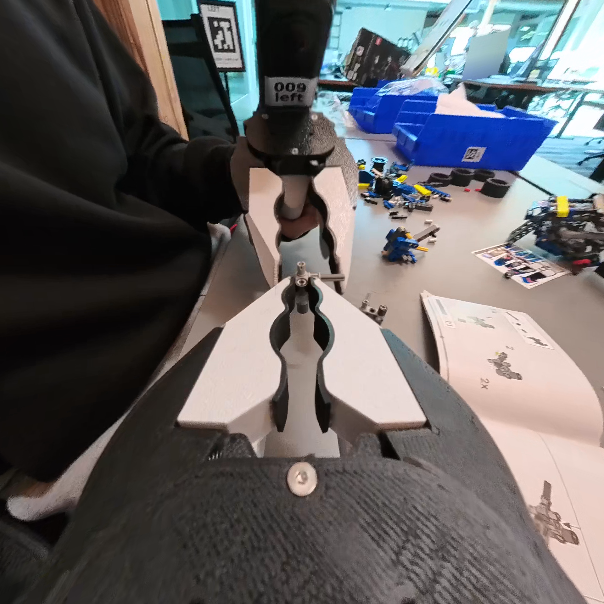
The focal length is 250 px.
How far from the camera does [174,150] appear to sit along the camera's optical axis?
1.077ft

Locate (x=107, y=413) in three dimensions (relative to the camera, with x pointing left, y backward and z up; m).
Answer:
(0.168, -0.219, -0.097)

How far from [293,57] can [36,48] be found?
0.184 metres

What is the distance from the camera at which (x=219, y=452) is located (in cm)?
6.0

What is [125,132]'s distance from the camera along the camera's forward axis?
0.965 ft

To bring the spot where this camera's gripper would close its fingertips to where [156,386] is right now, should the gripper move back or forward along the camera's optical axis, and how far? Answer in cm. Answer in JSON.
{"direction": "back", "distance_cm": 8.1}

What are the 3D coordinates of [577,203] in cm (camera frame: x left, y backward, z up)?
(-34.4, -31.7, 12.3)

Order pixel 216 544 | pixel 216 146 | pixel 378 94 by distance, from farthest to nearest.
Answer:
1. pixel 378 94
2. pixel 216 146
3. pixel 216 544

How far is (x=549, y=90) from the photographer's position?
7.919ft

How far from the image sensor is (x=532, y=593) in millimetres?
37

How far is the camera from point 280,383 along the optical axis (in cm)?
7.3

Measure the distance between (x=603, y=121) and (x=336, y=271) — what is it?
2.567 m

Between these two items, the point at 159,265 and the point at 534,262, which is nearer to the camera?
the point at 159,265

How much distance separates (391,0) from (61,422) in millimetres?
7012

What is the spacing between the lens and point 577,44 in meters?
3.863

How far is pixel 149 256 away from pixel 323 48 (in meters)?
0.227

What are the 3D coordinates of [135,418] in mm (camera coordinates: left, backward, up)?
(42, -64, -29)

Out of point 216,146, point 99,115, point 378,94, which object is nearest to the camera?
point 99,115

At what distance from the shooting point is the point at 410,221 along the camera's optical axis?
39.7 cm

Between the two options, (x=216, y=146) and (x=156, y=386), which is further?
(x=216, y=146)

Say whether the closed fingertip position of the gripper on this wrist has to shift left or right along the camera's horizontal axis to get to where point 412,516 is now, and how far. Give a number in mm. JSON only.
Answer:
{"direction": "right", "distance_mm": 20}

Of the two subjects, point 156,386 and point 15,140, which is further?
point 15,140

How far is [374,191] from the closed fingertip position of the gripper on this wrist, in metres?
0.393

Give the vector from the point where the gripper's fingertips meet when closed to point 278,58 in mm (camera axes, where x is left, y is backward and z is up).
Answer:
(15, -13, 145)

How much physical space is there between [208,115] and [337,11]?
5.476 metres

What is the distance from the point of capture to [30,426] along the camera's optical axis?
0.180m

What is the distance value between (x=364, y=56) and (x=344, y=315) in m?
1.916
